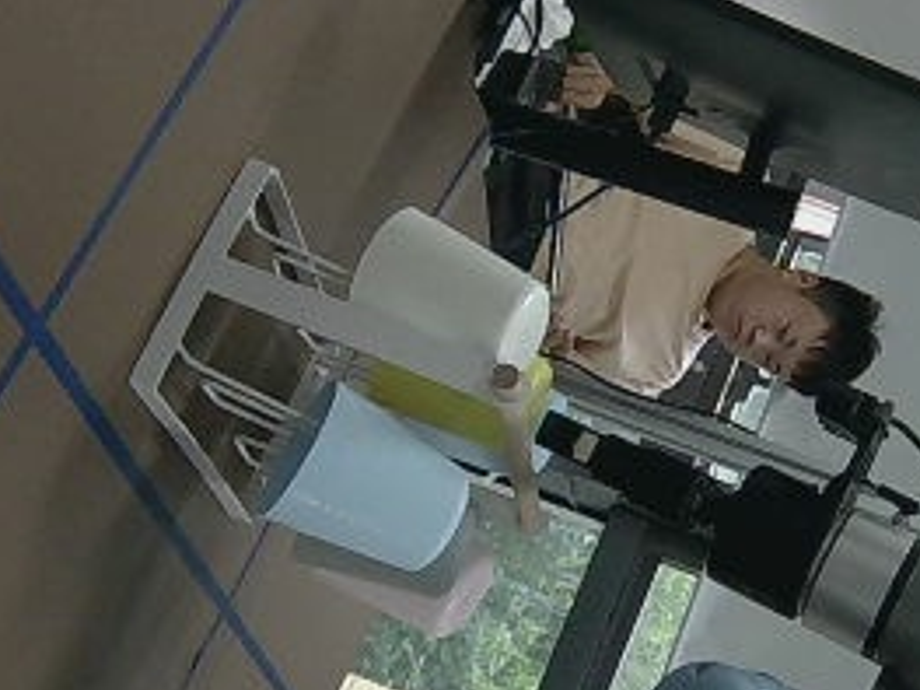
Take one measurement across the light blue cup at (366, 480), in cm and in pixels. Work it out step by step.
True span: about 6.7 cm
Edges: (335, 544), (397, 419)
Apparent span = sqrt((397 - 335)^2 + (544 - 419)^2) = 140 px
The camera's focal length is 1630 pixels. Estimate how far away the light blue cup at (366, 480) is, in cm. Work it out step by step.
Distance from the camera = focal length * true span / apparent span = 1630 * 6.7 / 140 = 78.0 cm
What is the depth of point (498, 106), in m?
1.306
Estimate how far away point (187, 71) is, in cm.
71.3
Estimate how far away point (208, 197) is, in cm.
78.2
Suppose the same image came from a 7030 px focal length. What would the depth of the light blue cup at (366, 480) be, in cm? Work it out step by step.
Distance from the camera = focal length * true span / apparent span = 7030 * 6.7 / 140 = 336.4 cm
